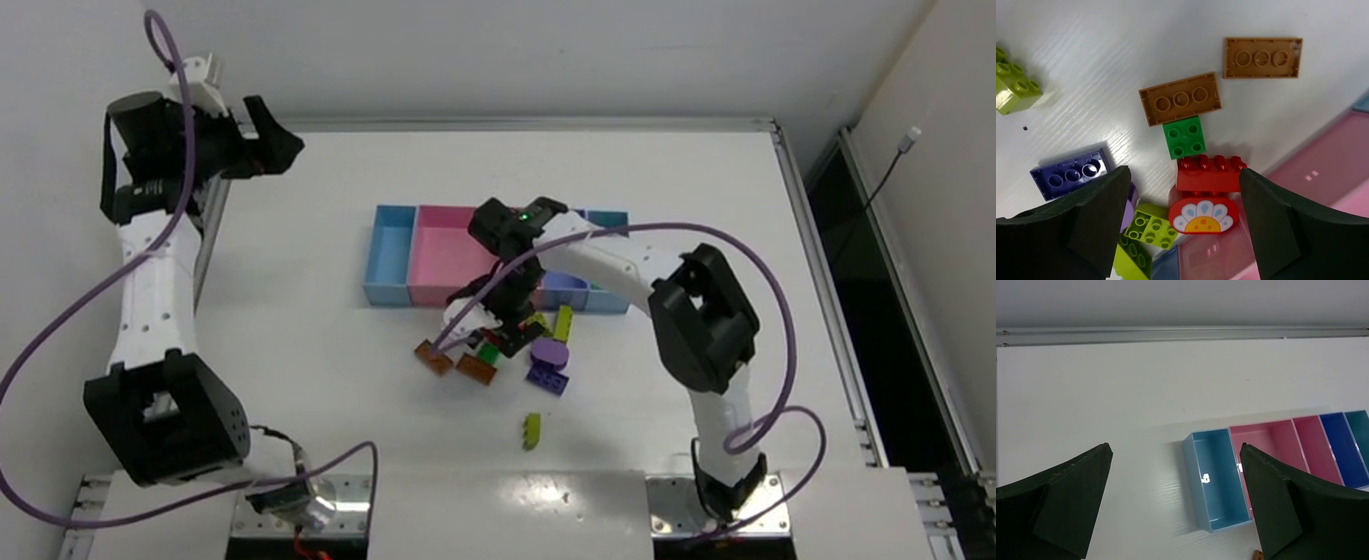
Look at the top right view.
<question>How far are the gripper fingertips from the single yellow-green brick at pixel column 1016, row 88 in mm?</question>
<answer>The fingertips are 135 mm from the single yellow-green brick at pixel column 1016, row 88.</answer>
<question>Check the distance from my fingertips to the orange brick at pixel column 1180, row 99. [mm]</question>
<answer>Close to 75 mm.</answer>
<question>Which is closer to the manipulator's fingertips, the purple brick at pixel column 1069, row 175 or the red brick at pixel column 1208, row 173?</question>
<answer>It would be the red brick.</answer>
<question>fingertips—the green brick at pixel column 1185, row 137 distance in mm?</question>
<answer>52 mm in a straight line.</answer>
